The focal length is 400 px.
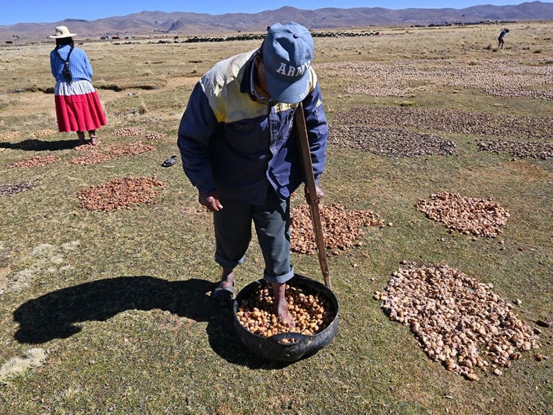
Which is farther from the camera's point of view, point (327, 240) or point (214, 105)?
point (327, 240)

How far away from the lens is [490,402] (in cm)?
279

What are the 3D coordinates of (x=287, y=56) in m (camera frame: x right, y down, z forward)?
(0.06, -0.82, 2.17)

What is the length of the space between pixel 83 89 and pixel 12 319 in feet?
19.2

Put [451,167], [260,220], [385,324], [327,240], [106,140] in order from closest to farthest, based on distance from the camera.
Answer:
[260,220] < [385,324] < [327,240] < [451,167] < [106,140]

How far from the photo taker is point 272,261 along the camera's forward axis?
3090mm

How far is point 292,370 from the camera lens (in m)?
3.04

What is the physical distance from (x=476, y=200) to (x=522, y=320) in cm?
259

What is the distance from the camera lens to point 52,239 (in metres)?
4.93

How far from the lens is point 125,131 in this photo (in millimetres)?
9734

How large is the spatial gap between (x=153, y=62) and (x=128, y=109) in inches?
805

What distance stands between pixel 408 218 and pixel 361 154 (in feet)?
9.24

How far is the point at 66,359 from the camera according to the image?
124 inches

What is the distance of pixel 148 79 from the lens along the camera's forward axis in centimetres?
1928

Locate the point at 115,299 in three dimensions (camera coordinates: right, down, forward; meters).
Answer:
(-1.55, 0.88, 3.84)

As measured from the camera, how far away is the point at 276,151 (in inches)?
110

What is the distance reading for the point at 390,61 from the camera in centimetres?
2689

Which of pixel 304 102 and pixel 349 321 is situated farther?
pixel 349 321

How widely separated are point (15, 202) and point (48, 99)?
1172 cm

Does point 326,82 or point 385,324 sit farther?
point 326,82

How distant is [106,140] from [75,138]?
0.94 m

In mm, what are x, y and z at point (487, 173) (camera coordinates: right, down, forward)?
(3663, -582, 6922)

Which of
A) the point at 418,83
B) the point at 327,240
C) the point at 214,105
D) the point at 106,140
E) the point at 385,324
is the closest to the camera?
the point at 214,105
